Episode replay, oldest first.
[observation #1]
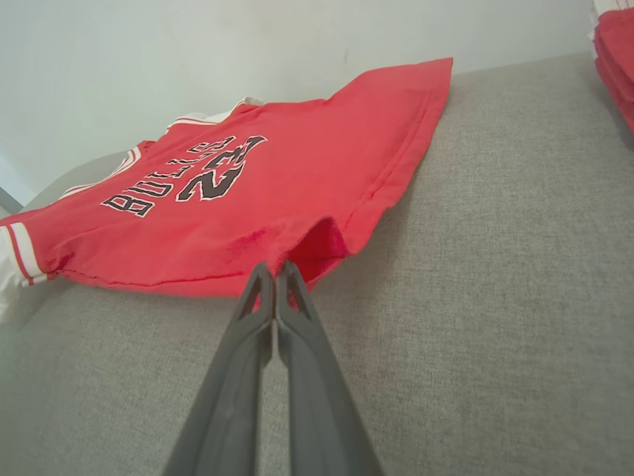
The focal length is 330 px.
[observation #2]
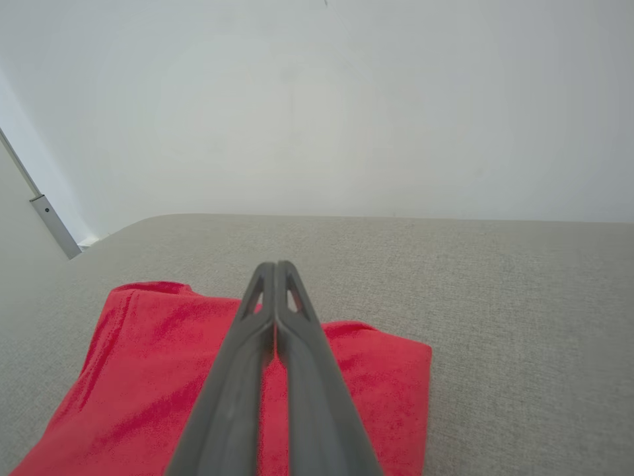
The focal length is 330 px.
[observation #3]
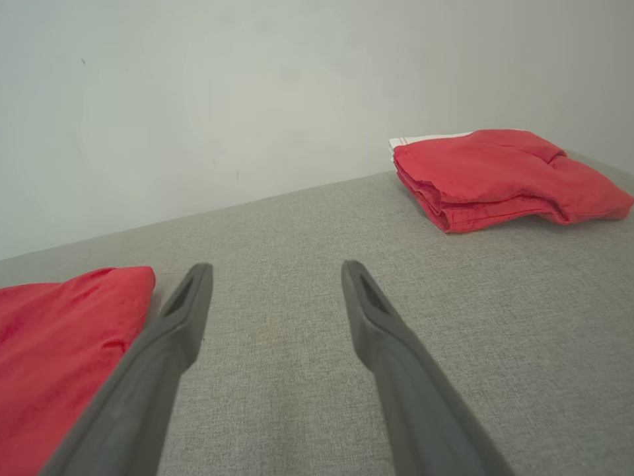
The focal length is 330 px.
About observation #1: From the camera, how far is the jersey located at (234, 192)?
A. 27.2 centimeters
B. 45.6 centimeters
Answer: A
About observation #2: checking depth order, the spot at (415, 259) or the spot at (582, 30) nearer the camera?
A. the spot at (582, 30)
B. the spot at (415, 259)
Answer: B
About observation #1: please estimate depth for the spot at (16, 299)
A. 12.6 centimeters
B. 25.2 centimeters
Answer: B
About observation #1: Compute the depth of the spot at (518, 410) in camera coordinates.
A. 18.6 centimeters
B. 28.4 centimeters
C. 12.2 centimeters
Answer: C
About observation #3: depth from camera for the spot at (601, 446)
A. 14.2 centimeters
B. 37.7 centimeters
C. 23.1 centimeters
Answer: A
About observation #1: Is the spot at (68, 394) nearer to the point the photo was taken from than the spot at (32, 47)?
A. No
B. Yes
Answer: B
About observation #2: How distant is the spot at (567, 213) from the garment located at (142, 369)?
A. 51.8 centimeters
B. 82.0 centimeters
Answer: A
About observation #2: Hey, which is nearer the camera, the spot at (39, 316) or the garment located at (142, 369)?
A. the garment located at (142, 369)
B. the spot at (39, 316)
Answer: A
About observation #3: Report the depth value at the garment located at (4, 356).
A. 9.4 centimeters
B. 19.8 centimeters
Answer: B
